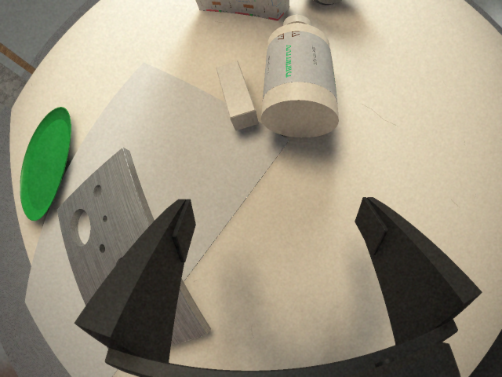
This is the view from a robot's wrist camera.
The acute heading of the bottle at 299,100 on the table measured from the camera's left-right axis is 84°.
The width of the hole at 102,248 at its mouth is 9 mm.
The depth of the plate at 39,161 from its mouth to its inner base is 11 mm.
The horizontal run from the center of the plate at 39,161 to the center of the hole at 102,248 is 217 mm.
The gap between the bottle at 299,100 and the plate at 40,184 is 256 mm.
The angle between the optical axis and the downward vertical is 13°.
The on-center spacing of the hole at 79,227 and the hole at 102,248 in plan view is 46 mm.
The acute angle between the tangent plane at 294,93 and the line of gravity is 79°.
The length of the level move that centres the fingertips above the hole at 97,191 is 190 mm.
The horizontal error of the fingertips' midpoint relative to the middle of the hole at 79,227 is 218 mm.
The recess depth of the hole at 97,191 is 5 mm.
